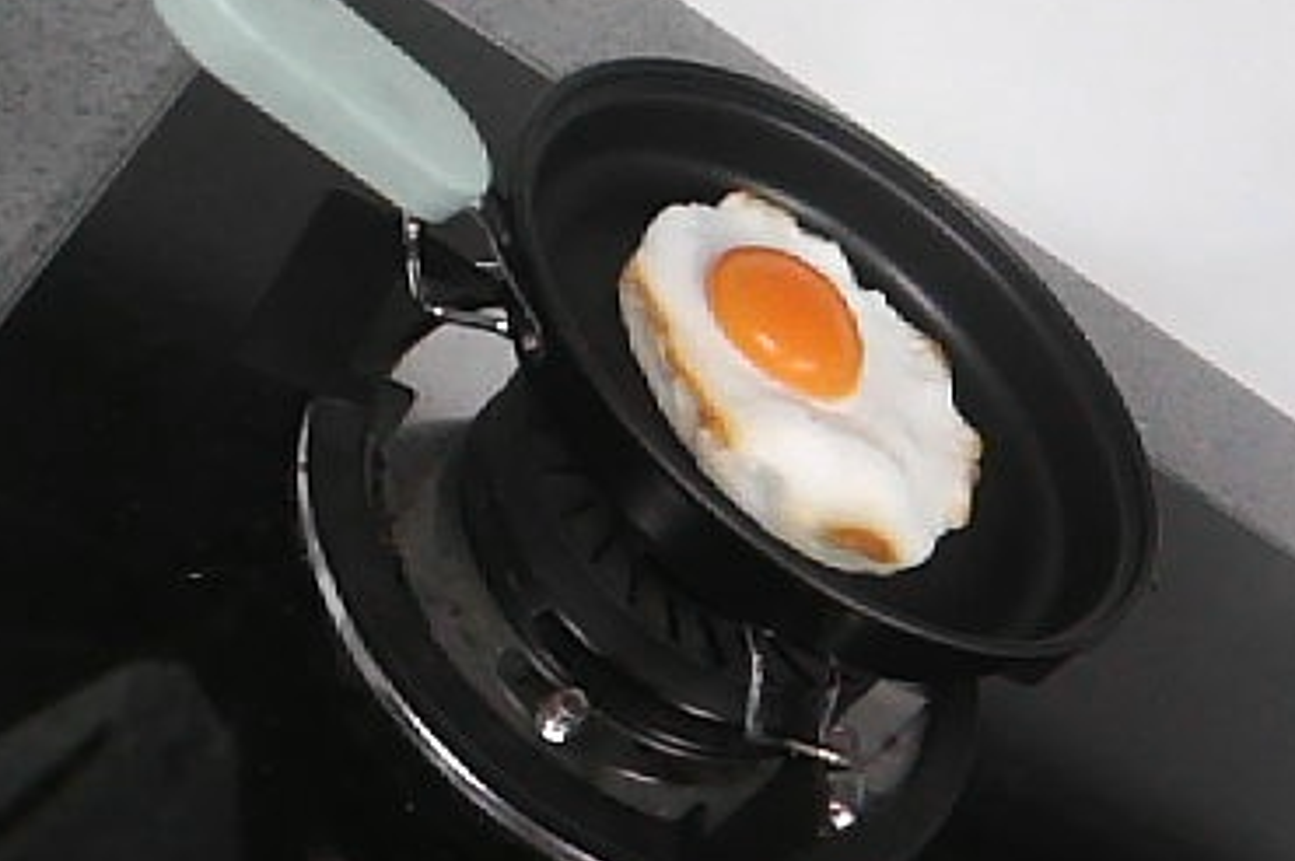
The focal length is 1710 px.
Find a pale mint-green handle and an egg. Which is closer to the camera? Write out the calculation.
Pale mint-green handle: pixel (250, 15), depth ~ 26.1 cm
Egg: pixel (785, 369), depth ~ 36.8 cm
Comparison: 26.1 < 36.8
Closer to the camera: pale mint-green handle
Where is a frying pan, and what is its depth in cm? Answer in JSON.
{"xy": [1027, 586], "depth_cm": 38.2}
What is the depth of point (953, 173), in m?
0.650
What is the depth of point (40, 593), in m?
0.312
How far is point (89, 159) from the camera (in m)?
0.390
